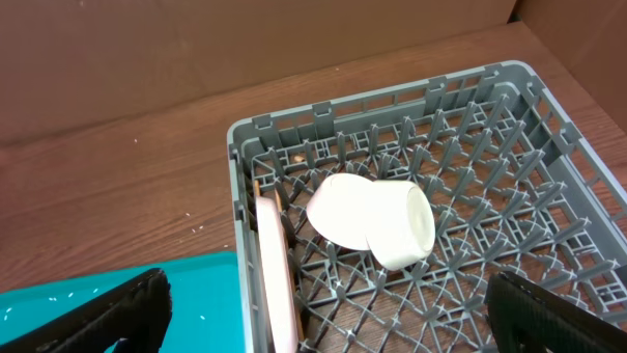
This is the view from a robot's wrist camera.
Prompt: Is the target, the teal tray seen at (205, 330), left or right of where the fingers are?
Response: Left

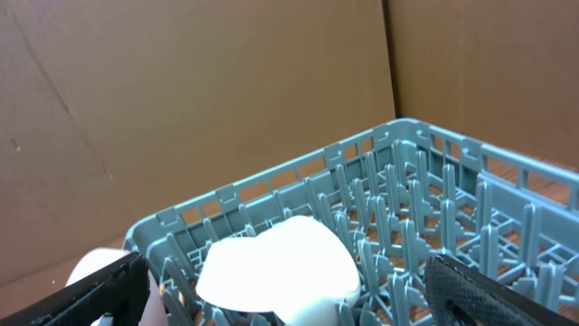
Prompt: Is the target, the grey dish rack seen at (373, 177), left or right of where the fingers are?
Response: Right

